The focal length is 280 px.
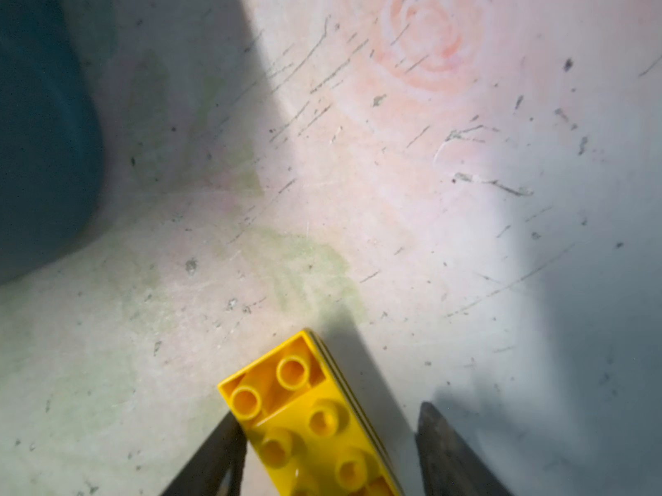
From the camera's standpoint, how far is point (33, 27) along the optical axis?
79 millimetres

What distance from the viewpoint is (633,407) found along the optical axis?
10.1 cm

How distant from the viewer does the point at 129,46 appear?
10.2cm

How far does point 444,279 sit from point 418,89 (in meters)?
0.064

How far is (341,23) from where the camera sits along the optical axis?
0.335 ft

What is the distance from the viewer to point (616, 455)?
10.1 cm

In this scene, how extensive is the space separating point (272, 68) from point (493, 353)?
124mm

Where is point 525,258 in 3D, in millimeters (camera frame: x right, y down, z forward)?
(69, 4, 101)

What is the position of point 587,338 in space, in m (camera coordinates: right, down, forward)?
(0.092, 0.030, 0.101)

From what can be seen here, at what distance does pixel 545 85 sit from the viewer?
0.333ft

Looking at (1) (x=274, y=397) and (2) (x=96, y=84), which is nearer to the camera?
(1) (x=274, y=397)

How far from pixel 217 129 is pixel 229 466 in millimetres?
101

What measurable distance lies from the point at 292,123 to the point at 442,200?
6.0 centimetres

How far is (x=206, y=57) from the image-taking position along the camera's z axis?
0.102m

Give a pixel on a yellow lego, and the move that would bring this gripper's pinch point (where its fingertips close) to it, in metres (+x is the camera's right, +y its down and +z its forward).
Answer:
[310,420], offset (-0.003, -0.008, -0.015)

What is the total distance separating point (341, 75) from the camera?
0.334 ft

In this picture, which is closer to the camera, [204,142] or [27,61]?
[27,61]
